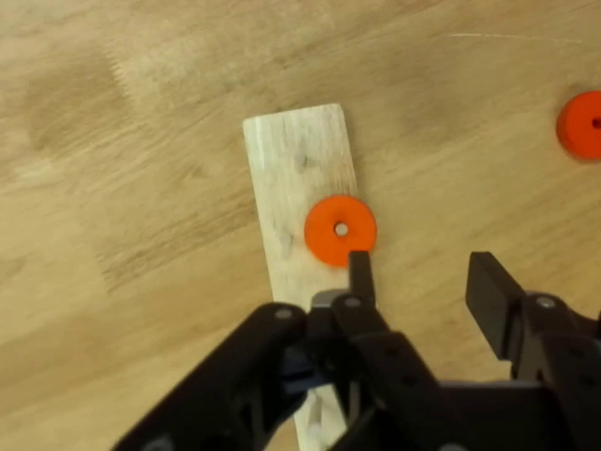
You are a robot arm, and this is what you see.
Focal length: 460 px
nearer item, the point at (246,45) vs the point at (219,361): point at (219,361)
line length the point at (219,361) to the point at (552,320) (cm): 8.2
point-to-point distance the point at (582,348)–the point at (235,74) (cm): 22.0
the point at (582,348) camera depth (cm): 9.3
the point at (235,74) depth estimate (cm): 25.8
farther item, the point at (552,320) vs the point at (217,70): point at (217,70)
